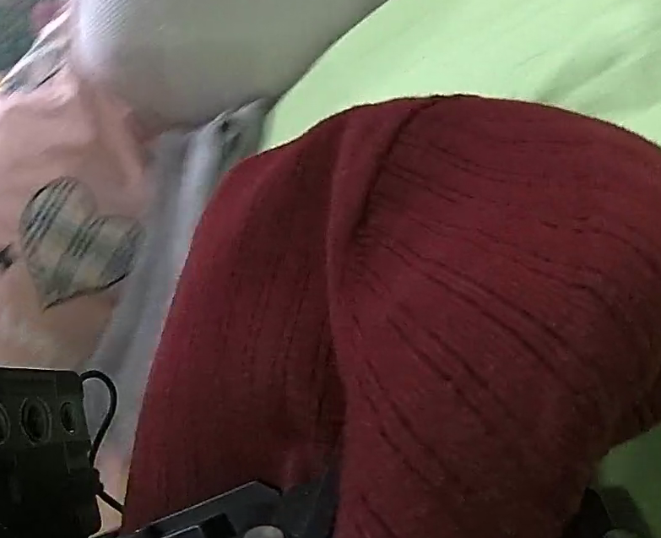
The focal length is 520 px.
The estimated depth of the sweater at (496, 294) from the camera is 8.7 centimeters.
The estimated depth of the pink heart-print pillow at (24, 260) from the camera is 68.7 centimeters.
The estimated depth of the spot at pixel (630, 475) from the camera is 14.6 centimeters.
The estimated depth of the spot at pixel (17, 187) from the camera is 70.4 centimeters.
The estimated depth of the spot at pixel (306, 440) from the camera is 12.6 centimeters.
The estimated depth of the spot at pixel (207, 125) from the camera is 76.3 centimeters.
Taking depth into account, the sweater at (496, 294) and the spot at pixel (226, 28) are 58.0 centimeters apart.
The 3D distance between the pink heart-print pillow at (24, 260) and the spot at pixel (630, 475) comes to 78.9 centimeters.
